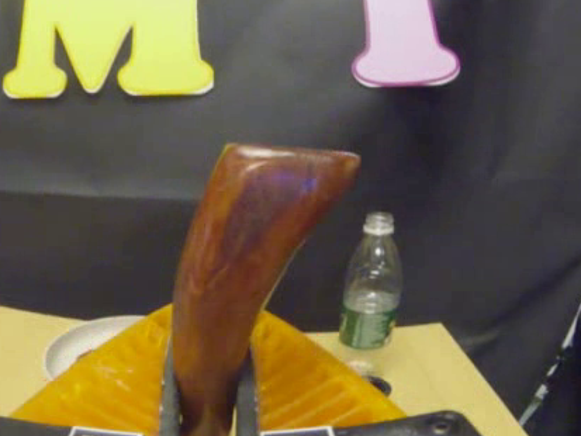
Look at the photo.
**depth from camera for pixel (253,308)
Reply in plain English.**
Looks like 3.5 in.

**From the camera's point of view, how much farther is pixel (401,227) than pixel (72,168)? Reply in plain English.**
Around 4.1 in deeper.

**Distance between pixel (372,183) and pixel (394,138) please
Reply in plain English.**
approx 3.6 in

**how far away is pixel (481,151) from the camera in this shot
Reply in plain English.**
Approximately 29.2 in.

**Checking: how far is pixel (394,138) from my camera right now? Reply in plain English.**
Somewhere near 28.3 in.

**Compute the depth of pixel (45,289) in camera coordinates. Reply in plain English.**
I'd estimate 27.5 in.

**how far away is pixel (372,183) from the camera in this shot
Reply in plain English.**
That's 29.0 in.

